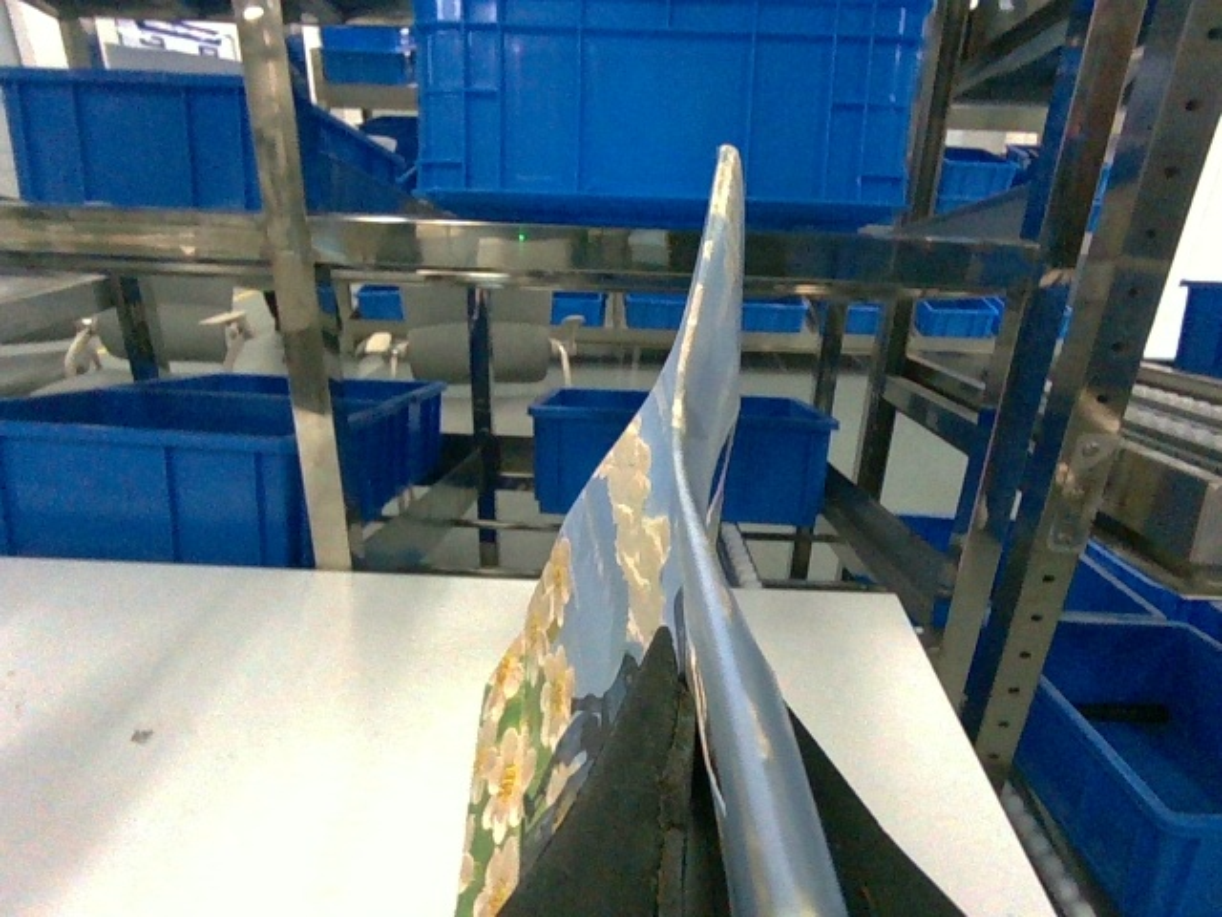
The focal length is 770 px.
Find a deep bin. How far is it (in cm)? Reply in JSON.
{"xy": [583, 109], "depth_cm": 61.2}
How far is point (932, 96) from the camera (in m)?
1.12
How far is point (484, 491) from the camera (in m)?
1.45
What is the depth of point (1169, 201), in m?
0.64
